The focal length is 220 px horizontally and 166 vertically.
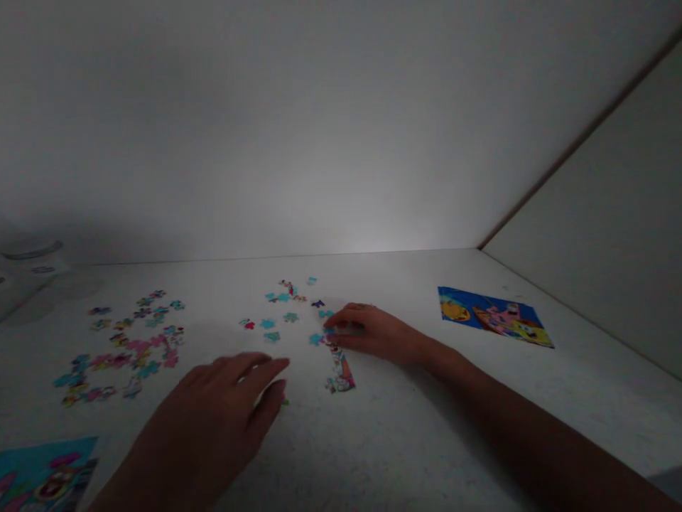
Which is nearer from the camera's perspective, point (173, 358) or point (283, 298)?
point (173, 358)

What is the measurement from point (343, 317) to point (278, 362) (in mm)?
117

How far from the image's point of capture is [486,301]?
1.461 feet

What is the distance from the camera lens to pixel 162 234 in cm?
36.6

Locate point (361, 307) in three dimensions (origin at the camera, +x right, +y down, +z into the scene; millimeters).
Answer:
(27, 99, 326)

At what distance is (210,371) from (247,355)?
0.035 m

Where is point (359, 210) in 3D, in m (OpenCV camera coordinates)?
(0.035, -0.119, 0.447)

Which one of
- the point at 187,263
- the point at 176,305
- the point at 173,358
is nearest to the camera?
the point at 173,358

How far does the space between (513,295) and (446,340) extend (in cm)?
22.3

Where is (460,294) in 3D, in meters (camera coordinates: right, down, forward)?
(0.221, 0.096, 0.448)

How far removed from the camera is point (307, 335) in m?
0.318

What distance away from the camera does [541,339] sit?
382 mm

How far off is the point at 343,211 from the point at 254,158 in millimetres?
205

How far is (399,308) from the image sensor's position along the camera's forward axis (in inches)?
15.43

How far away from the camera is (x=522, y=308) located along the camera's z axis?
444 mm

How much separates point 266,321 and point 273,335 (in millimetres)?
30

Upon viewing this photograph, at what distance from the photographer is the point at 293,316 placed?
34.2 centimetres

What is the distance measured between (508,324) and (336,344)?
0.968ft

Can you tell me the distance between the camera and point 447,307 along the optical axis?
16.28 inches

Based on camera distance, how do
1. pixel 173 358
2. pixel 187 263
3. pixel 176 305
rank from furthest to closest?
pixel 187 263, pixel 176 305, pixel 173 358

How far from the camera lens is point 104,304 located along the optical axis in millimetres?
305

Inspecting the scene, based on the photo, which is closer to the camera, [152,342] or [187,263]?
[152,342]
